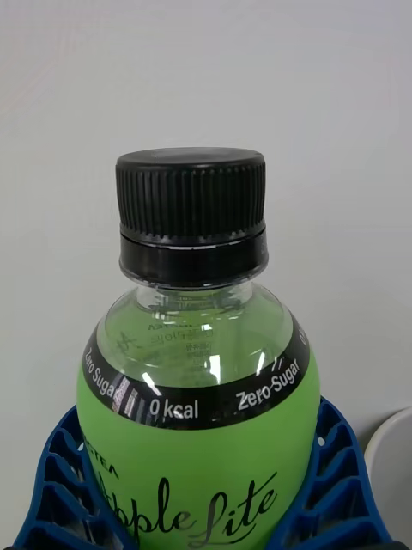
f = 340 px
From the viewpoint of this photo, the surface at (x=377, y=211) is 221 millimetres away.
The depth of the surface at (x=158, y=1) is 172 millimetres.
Along the camera's viewing axis, the surface at (x=21, y=312) is 200 millimetres out.
The camera sees the surface at (x=338, y=176) at a depth of 210 millimetres.
The surface at (x=292, y=200) sits 210 millimetres from the camera.
The surface at (x=376, y=376) is at a depth of 269 millimetres.
